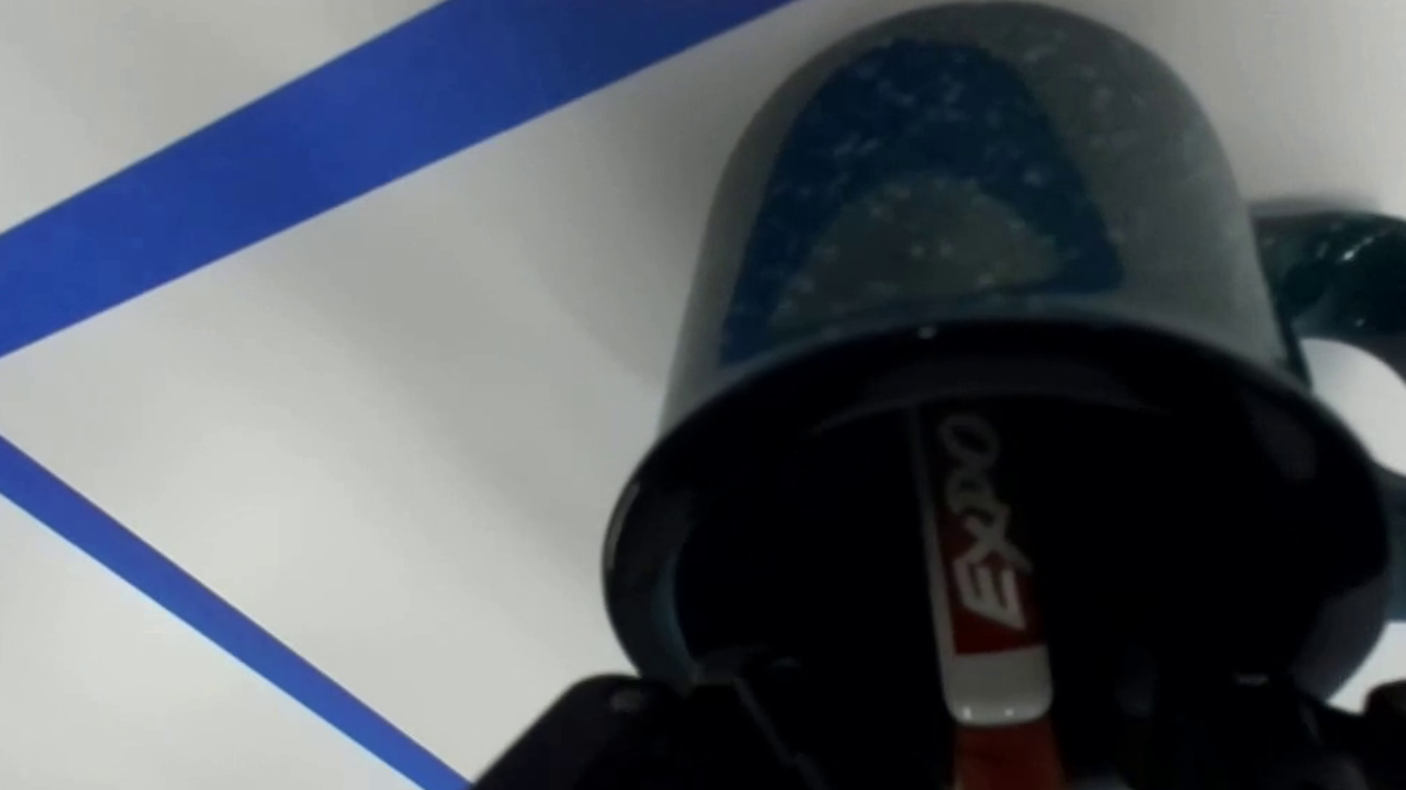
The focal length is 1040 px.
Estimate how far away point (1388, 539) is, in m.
0.106
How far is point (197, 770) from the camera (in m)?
0.410
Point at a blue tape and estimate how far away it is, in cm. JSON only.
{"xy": [479, 65], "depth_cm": 17.3}
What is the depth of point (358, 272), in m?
0.209
